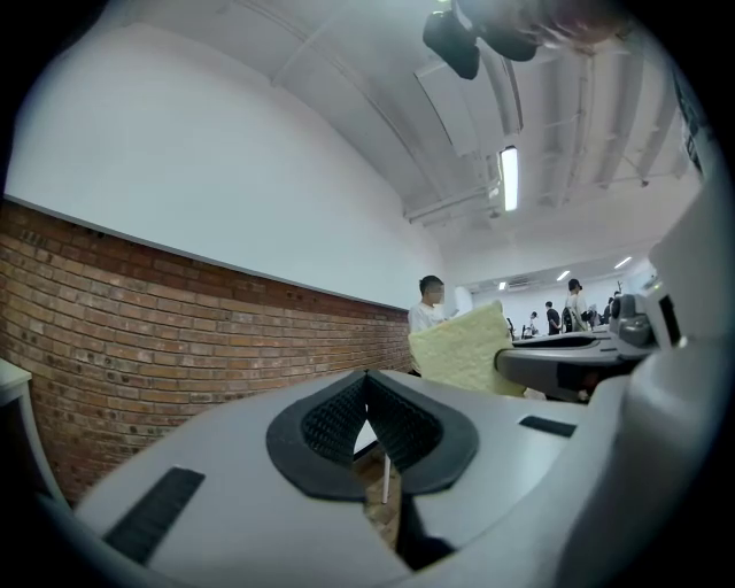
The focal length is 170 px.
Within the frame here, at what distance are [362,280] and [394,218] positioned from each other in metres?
1.114

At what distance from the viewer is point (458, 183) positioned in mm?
2161

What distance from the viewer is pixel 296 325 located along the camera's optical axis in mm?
1003

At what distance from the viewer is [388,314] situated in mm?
1827

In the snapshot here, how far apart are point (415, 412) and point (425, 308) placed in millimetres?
1433

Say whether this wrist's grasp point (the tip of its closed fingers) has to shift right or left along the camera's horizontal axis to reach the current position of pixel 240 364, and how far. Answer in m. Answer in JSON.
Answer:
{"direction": "left", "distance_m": 0.634}

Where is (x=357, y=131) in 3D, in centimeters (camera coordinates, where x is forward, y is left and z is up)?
(142.7, 9.2, 165.7)

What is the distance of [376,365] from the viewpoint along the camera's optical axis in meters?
1.532

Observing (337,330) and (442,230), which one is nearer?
(337,330)

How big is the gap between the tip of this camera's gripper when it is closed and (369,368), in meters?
1.482

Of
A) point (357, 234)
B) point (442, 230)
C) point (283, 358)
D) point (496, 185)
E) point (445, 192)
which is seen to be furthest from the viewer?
point (442, 230)

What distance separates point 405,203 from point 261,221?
2252mm

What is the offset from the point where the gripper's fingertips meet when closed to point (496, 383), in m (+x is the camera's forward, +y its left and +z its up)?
(0.033, -0.128, -0.044)

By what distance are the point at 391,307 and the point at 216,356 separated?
4.718 ft

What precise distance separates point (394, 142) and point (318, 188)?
4.017 feet

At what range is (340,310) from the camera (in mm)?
1304

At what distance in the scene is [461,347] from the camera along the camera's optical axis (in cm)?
16.9

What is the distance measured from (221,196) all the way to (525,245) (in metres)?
4.425

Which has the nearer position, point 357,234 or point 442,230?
point 357,234

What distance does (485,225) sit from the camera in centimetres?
309.0

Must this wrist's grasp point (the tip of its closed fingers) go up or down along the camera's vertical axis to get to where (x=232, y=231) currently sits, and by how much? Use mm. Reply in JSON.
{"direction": "up", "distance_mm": 324}

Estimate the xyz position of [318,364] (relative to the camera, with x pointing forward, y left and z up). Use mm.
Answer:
(1071, 317, -493)

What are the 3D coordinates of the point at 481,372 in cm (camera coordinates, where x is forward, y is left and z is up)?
(15.3, -12.2, -8.7)

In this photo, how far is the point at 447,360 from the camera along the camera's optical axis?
0.176 meters

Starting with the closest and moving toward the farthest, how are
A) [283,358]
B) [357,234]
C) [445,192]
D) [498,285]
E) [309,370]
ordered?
[283,358] → [309,370] → [357,234] → [445,192] → [498,285]

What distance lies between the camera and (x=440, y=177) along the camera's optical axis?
2.092 m

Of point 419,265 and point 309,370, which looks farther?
point 419,265
